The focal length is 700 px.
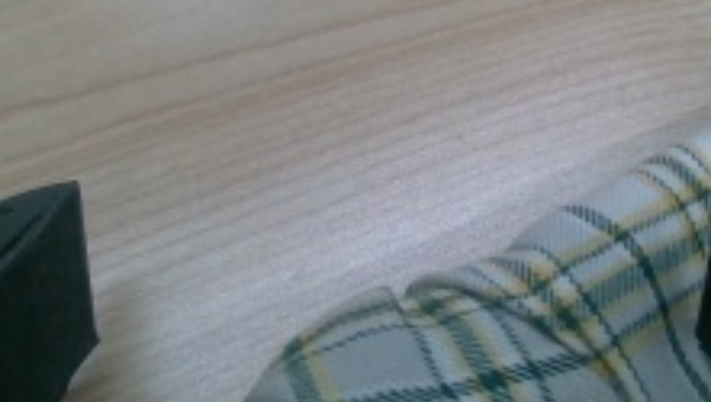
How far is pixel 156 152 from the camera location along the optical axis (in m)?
0.121

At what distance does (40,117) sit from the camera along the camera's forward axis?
0.122m

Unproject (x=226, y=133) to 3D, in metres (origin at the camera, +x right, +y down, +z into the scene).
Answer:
(-0.023, -0.012, 0.124)

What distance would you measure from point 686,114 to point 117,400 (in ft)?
0.370

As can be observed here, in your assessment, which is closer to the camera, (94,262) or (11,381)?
(11,381)

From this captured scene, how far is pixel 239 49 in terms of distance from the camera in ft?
0.432

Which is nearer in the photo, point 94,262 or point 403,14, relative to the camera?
point 94,262

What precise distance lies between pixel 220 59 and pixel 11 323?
7.3 cm

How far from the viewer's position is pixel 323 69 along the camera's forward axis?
131 millimetres

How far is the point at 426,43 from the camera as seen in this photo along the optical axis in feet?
0.446

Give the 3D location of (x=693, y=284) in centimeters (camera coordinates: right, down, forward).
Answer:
(4.6, 1.1, 9.7)

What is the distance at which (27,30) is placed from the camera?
0.129m

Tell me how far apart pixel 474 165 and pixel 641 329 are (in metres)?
0.043

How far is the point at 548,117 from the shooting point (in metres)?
0.131

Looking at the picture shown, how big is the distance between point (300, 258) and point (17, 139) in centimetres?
5.4

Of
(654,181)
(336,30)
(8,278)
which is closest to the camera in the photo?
(8,278)

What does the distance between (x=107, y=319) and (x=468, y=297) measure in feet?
0.188

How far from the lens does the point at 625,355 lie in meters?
0.090

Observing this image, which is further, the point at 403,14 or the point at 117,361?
the point at 403,14

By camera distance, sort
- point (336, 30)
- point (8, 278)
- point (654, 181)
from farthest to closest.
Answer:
point (336, 30) → point (654, 181) → point (8, 278)

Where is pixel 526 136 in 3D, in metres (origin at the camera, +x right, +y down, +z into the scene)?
(0.031, -0.012, 0.129)

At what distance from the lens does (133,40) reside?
0.130 m

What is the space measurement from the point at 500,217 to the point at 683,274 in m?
0.033
